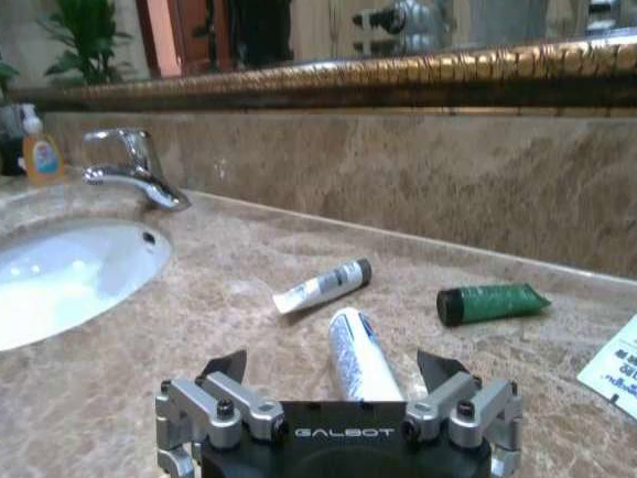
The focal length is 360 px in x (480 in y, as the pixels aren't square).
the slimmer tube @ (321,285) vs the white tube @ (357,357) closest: white tube
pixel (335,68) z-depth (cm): 49.2
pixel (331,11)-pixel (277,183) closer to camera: pixel (277,183)
